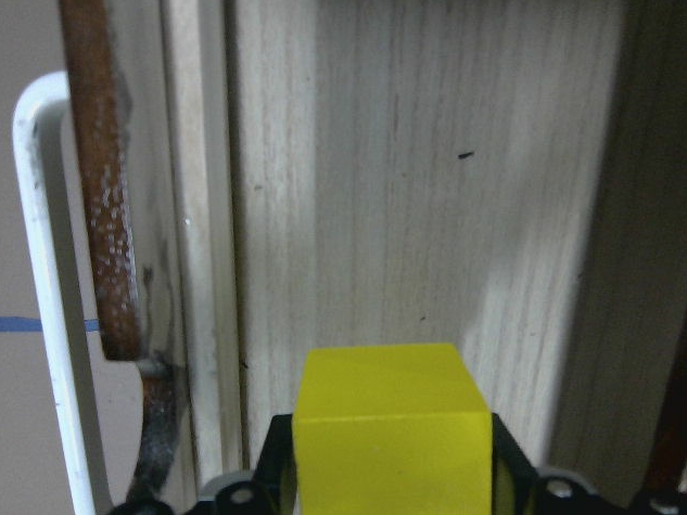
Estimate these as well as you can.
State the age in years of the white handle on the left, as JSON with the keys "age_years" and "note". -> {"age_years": null, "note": "The age of the handle can't be told from the photo."}
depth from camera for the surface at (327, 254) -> 183 mm
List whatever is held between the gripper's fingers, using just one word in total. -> Block
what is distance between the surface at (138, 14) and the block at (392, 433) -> 112 mm
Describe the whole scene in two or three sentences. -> A black gripper holds a bright yellow block above a pale, wood-grained surface with a few dark specks on it. To the left are a raised wooden edge with a worn brown top and a white bar-shaped handle. Beyond the handle is a plain greyish surface with a blue stripe across it.
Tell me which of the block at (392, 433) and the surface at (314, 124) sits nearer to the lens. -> The block at (392, 433)
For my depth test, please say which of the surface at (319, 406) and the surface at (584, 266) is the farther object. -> The surface at (584, 266)
